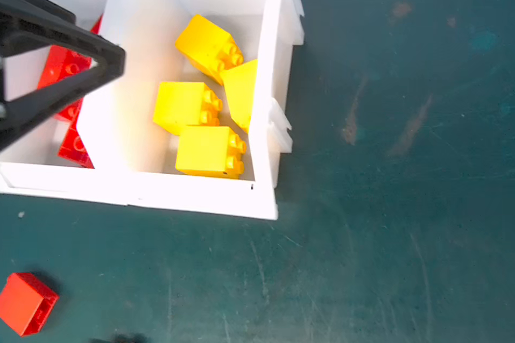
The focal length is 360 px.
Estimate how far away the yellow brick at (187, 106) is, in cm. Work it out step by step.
True size ~ 3.3 cm
Edges: (187, 82), (187, 125)
Size in pixels = 125 - 82 = 43 px
Distance from the camera = focal length * true size / size in pixels = 360 * 3.3 / 43 = 27.6 cm
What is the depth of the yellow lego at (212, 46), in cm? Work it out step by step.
True size ~ 3.5 cm
Edges: (197, 67), (224, 30)
Size in pixels = sqrt((224 - 197)**2 + (67 - 30)**2) = 46 px
Distance from the camera = focal length * true size / size in pixels = 360 * 3.5 / 46 = 27.4 cm
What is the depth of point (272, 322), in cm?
26.4
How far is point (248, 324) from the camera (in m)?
0.267
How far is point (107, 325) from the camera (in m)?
0.289
